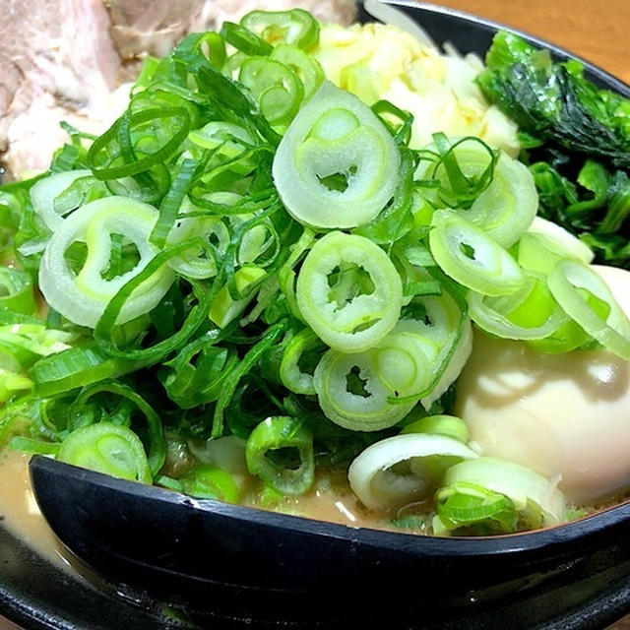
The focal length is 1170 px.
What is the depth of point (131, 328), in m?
0.190
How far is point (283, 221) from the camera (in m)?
0.190
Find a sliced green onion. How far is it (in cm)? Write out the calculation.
Location: (336, 161)
Edge pixels: (334, 226), (338, 89)
Size in the image = sqrt((338 - 334)**2 + (226 - 89)**2) = 137 px
Actual size ~ 2.2 cm
Distance from the camera = focal length * actual size / size in the image = 1170 * 2.2 / 137 = 18.8 cm
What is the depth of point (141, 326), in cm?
19.1
